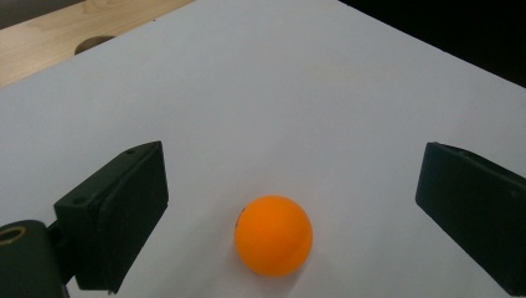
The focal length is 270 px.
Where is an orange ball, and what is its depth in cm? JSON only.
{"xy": [273, 226], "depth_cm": 12.6}
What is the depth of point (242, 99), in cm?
21.8
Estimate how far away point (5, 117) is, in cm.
17.9
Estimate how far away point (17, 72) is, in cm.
23.0
